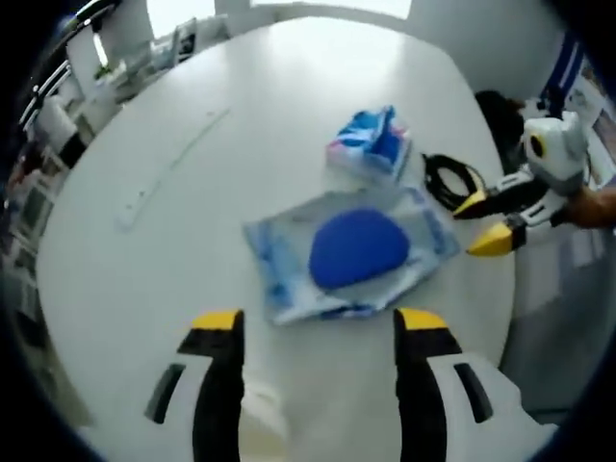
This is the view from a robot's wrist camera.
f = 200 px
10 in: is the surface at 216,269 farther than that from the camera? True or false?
False
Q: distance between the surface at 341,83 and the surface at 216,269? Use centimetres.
43.6 cm
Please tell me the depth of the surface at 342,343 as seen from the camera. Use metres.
0.173 m
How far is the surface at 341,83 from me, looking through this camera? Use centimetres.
37.2 cm
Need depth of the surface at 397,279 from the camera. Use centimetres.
19.4 cm
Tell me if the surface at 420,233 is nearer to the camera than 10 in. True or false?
True
